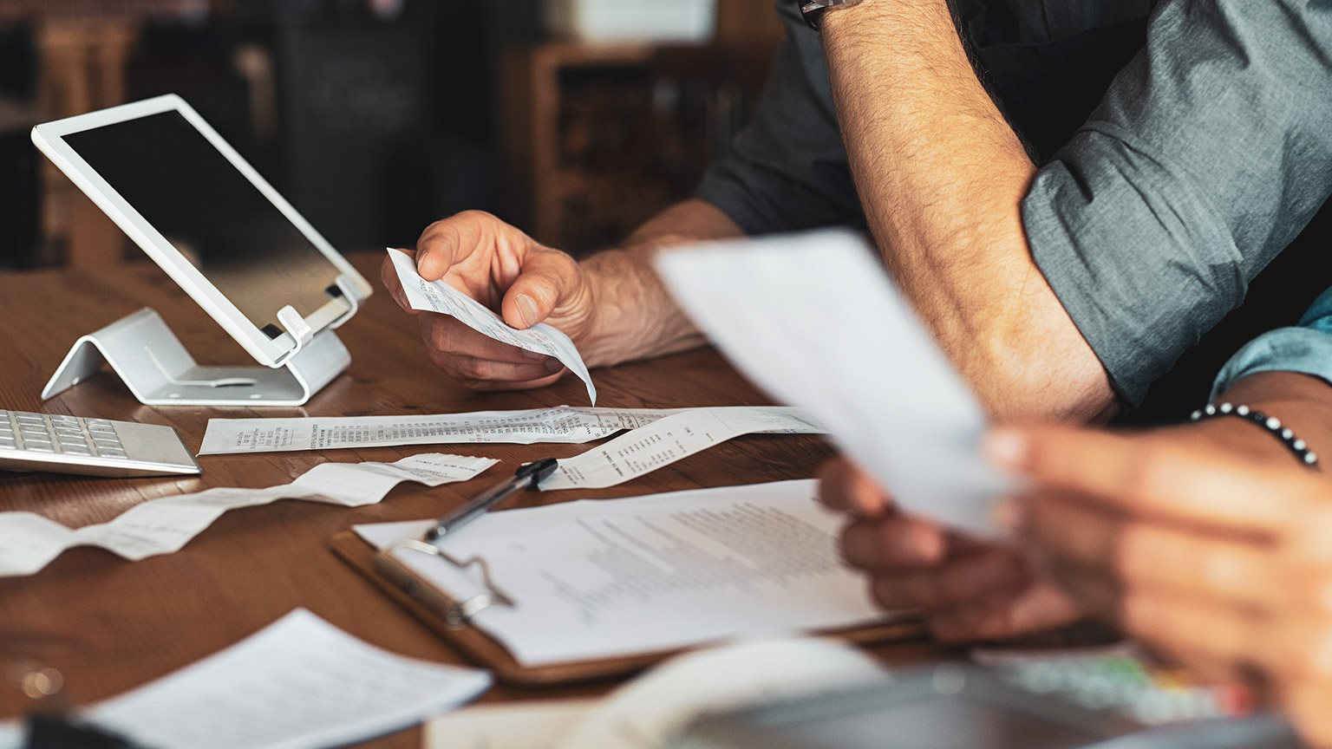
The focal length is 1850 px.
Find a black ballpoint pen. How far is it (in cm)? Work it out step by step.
Position in the image: (492, 498)
Edge pixels: (425, 538), (554, 460)
Size in pixels = sqrt((554 - 425)^2 + (538 - 460)^2) = 151 px
Physical size ≈ 7.5 cm
Distance from the camera = focal length * physical size / size in pixels = 1850 * 7.5 / 151 = 91.9 cm
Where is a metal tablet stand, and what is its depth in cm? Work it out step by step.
Position in the image: (196, 382)
Edge pixels: (57, 367), (350, 359)
Size in pixels = sqrt((350 - 57)^2 + (367 - 359)^2) = 293 px
Physical size ≈ 18.9 cm
Distance from the camera = focal length * physical size / size in pixels = 1850 * 18.9 / 293 = 119.3 cm
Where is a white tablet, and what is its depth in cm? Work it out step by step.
Position in the image: (205, 220)
Edge pixels: (77, 116), (336, 324)
Size in pixels = sqrt((336 - 77)^2 + (324 - 116)^2) = 332 px
Physical size ≈ 21.2 cm
Distance from the camera = focal length * physical size / size in pixels = 1850 * 21.2 / 332 = 118.1 cm
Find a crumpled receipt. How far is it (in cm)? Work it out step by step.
Position in the image: (487, 320)
Edge pixels: (389, 256), (594, 387)
Size in pixels = sqrt((594 - 389)^2 + (387 - 256)^2) = 243 px
Physical size ≈ 14.8 cm
Distance from the camera = focal length * physical size / size in pixels = 1850 * 14.8 / 243 = 112.7 cm
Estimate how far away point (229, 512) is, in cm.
93.8
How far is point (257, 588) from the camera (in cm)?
85.5
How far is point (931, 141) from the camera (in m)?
1.038
